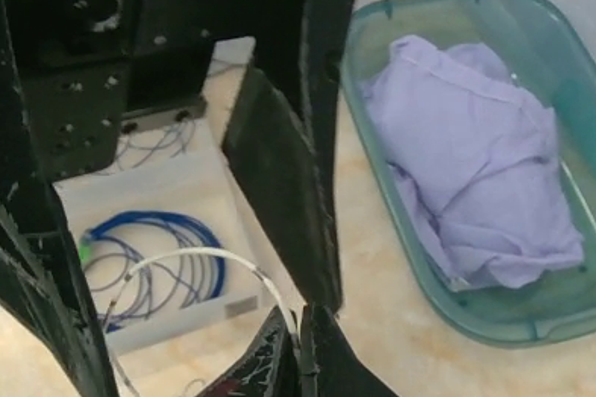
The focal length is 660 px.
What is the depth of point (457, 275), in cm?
59.1
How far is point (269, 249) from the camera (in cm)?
62.5
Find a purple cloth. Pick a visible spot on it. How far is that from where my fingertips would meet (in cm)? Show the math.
Where the fingertips would meet: pixel (304, 318), depth ≈ 14.9 cm
Purple cloth: pixel (483, 162), depth ≈ 57.6 cm
Ahead = object depth - fingertip depth = 57.6 - 14.9 = 42.7 cm
Right of the fingertips ≈ 14.5 cm
Down from the fingertips ≈ -7.7 cm
Distance = √(ahead² + right² + down²) = √(42.7² + 14.5² + (-7.7)²) = 45.7 cm
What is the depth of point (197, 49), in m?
0.21
